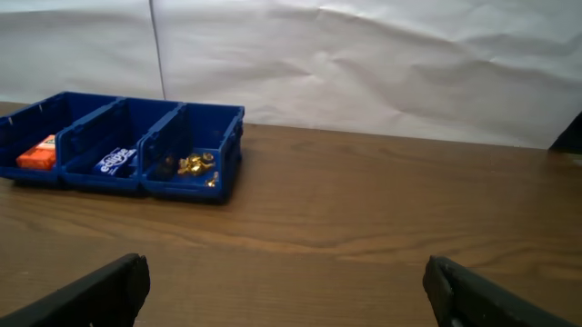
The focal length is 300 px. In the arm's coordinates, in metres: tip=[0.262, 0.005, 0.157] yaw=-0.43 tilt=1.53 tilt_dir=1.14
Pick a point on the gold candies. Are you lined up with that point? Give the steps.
Gold candies: pixel (192, 163)
Spot straight below the gripper: below the image
Gap right in the image ≈ -0.142 m
Gap up in the image ≈ 0.313 m
Image right, in the arm's axes = (cos(yaw), sin(yaw)) = (cos(-0.43), sin(-0.43)) = (0.909, -0.417)
Image up, in the arm's axes = (-sin(yaw), cos(yaw)) = (0.417, 0.909)
Move = gap right × image right + gap up × image up = -0.142 × (0.909, -0.417) + 0.313 × (0.417, 0.909) = (0.001, 0.344) m
Goal = tip + move = (0.262, 0.005) + (0.001, 0.344) = (0.263, 0.349) m
Length of the move = √(0.001² + 0.344²) = 0.344 m
Lined up (within 0.02 m)? 0.344 ≥ 0.02, so no
